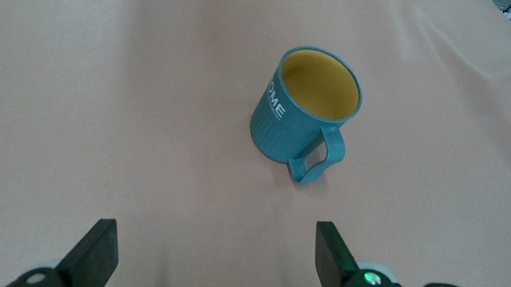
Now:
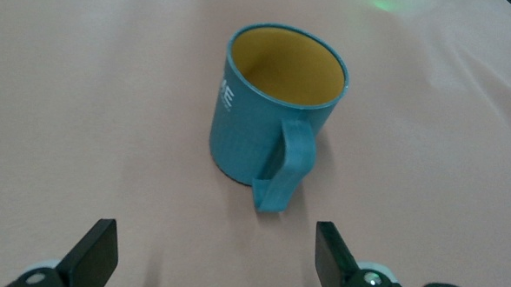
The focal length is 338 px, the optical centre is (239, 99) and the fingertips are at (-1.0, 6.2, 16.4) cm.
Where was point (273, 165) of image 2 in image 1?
[308, 153]
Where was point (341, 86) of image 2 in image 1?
[357, 99]
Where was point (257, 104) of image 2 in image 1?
[304, 119]
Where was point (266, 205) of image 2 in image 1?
[305, 179]
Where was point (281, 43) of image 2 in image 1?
[309, 59]
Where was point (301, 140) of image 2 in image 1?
[336, 141]
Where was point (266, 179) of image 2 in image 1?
[299, 158]
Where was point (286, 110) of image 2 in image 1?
[325, 123]
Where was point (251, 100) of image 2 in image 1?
[299, 116]
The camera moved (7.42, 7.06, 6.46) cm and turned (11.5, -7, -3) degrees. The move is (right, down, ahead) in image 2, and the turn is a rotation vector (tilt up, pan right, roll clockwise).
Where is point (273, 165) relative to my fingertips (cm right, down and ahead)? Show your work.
In image 1: (308, 153)
Lens distortion: small
Without the rotation = (308, 153) rotated by (-11.5, 7, 3) degrees = (353, 234)
Shift in x = 353 - 273 = 80 px
Pixels from centre = 353 - 239 = 114 px
Depth = (focal length · move right - pixels from centre · move ahead) / shift = (338 · 7.42 - 114 · 6.46) / 80 = (2507.96 - 736.44) / 80 = 1771.52 / 80 = 22.1 cm
Right of the camera = (x - centre x) · depth / focal length = (273 - 239) · 22.1 / 338 = 2.2 cm
Down from the camera = (y - centre y) · depth / focal length = (165 - 99) · 22.1 / 338 = 4.3 cm
Offset = (right, down, depth) - fingertips = (2.2, 4.3, 22.1) - (-1.0, 6.2, 16.4) = (3.2, -1.9, 5.7) cm
Between the fingers? no
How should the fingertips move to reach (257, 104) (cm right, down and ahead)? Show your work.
In image 1: (304, 119)
Lens distortion: small
Without the rotation = (304, 119) rotated by (-11.5, 7, 3) degrees = (348, 196)
Shift in y = 196 - 104 = 92 px
Pixels from centre = 196 - 99 = 97 px
Depth = (focal length · move down - pixels from centre · move ahead) / shift = (338 · 7.06 - 97 · 6.46) / 92 = (2386.28 - 626.62) / 92 = 1759.66 / 92 = 19.1 cm
Right of the camera = (x - centre x) · depth / focal length = (257 - 239) · 19.1 / 338 = 1.0 cm
Down from the camera = (y - centre y) · depth / focal length = (104 - 99) · 19.1 / 338 = 0.3 cm
Offset = (right, down, depth) - fingertips = (1.0, 0.3, 19.1) - (-1.0, 6.2, 16.4) = (2.0, -5.9, 2.7) cm
Between the fingers? no
